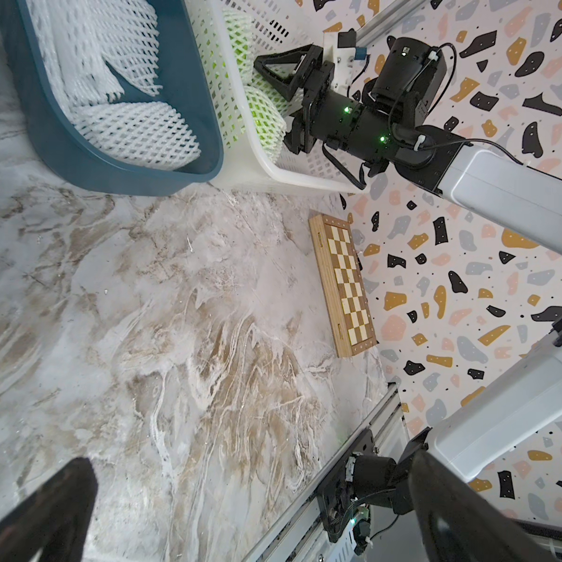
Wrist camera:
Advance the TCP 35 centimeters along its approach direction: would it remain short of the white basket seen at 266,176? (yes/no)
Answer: no
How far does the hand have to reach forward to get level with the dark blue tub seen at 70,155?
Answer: Around 17.3 centimeters to go.
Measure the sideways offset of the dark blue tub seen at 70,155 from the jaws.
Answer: Best guess: 12.8 centimeters to the left.
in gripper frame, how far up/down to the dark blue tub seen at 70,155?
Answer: The up/down move of the end effector in its own frame that lines it up with the dark blue tub seen at 70,155 is 6.9 centimeters up.
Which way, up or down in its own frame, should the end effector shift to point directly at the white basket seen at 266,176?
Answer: To aim directly at the white basket seen at 266,176, the end effector must shift, in its own frame, up.
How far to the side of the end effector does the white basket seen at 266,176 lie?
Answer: For the white basket seen at 266,176: 1.3 centimeters to the right.
